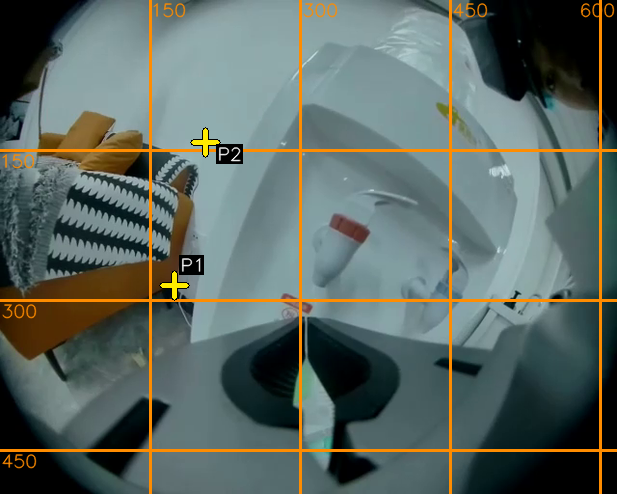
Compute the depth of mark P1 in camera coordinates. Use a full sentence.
In camera coordinates, mark P1 has a depth of 514 millimeters.

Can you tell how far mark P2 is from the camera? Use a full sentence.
The range from the camera to mark P2 is 396 millimeters.

